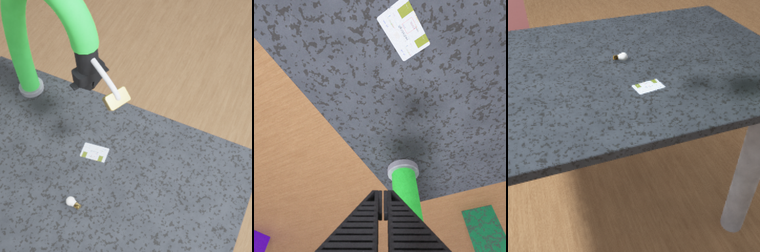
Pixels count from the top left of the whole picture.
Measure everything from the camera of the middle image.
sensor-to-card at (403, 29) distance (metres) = 0.311
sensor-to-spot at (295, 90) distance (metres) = 1.149
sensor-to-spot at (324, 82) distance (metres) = 0.372
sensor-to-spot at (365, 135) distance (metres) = 0.466
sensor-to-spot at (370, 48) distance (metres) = 0.331
